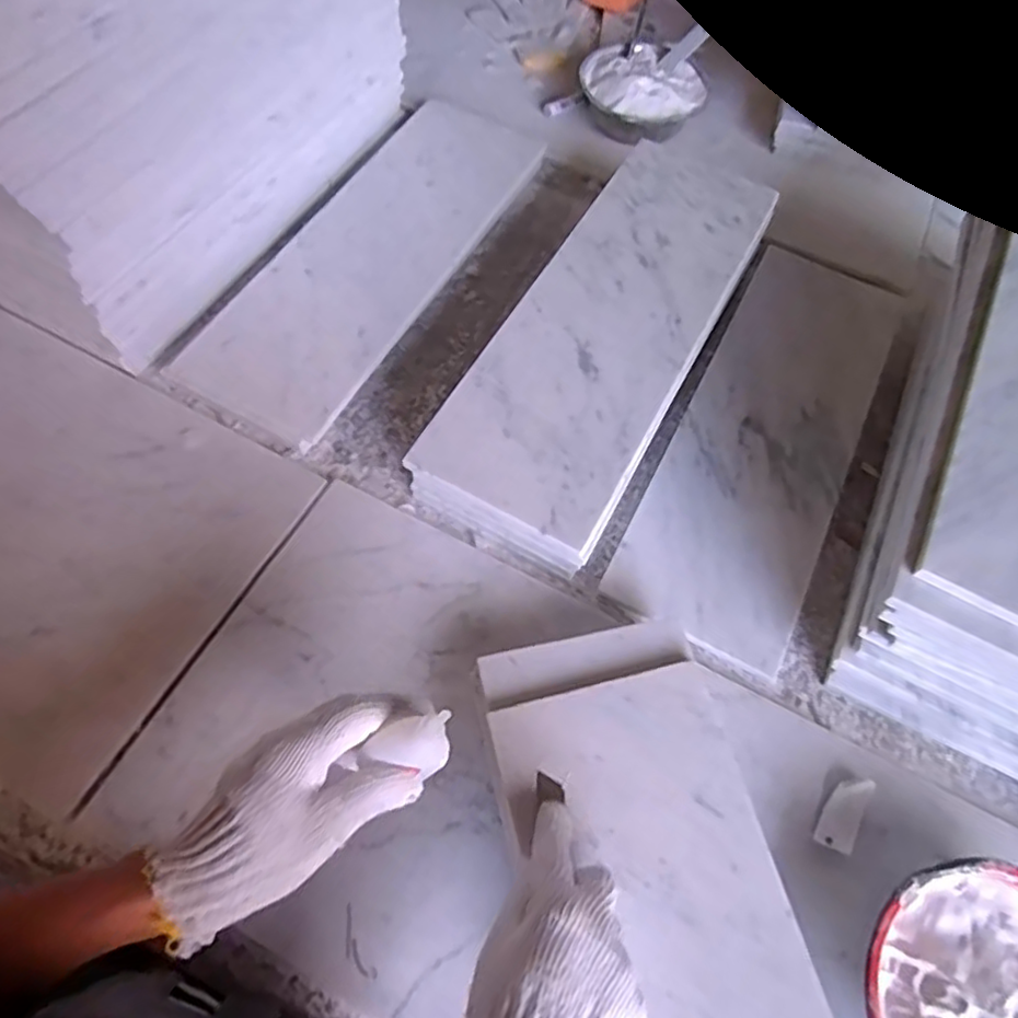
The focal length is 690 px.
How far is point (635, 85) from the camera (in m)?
0.809
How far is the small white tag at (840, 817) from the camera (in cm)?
49.3
